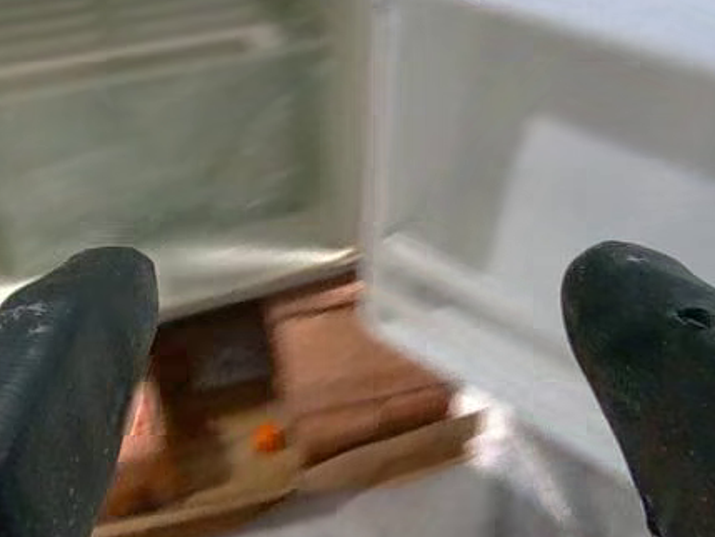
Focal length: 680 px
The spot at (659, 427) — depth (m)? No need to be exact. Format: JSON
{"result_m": 0.08}
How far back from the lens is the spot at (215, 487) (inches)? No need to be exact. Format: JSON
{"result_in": 32}
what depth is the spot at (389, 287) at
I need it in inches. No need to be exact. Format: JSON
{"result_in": 23}
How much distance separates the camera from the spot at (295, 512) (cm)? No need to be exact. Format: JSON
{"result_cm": 81}
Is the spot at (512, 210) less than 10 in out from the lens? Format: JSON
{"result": false}
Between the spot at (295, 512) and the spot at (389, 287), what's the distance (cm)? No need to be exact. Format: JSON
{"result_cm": 38}
